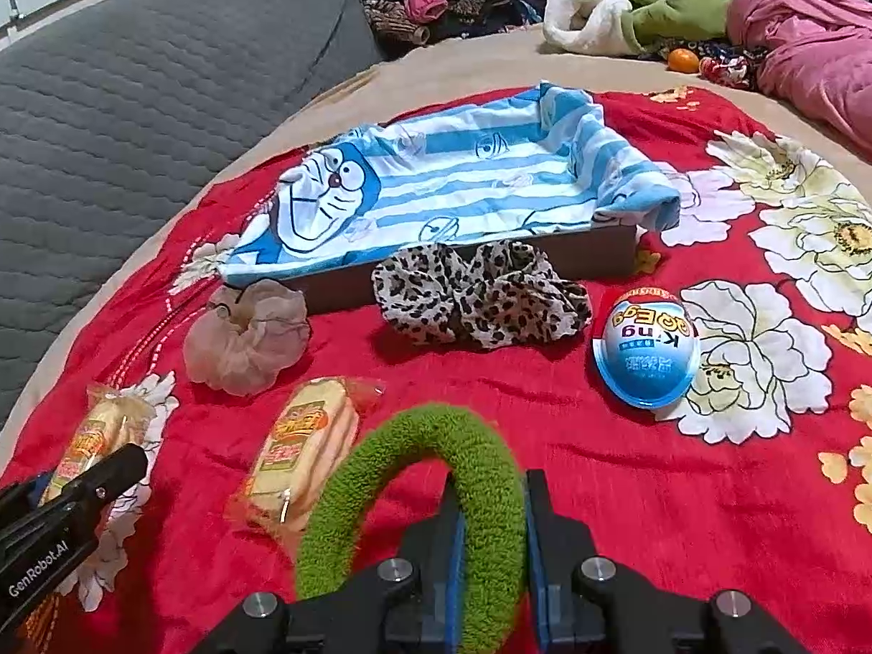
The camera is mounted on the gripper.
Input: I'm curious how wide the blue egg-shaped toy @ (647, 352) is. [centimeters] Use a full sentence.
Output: The blue egg-shaped toy @ (647, 352) measures 4.8 cm across.
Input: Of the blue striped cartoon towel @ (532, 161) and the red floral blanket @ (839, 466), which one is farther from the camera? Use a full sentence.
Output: Of the red floral blanket @ (839, 466) and the blue striped cartoon towel @ (532, 161), the one farther from the camera is the blue striped cartoon towel.
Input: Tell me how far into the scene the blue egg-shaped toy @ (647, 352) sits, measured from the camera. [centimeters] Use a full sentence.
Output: From where the picture was taken, the blue egg-shaped toy @ (647, 352) is about 18.4 cm away.
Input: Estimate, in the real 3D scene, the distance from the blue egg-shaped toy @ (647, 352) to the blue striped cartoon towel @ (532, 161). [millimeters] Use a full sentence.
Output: The direct distance between the blue egg-shaped toy @ (647, 352) and the blue striped cartoon towel @ (532, 161) works out to 285 mm.
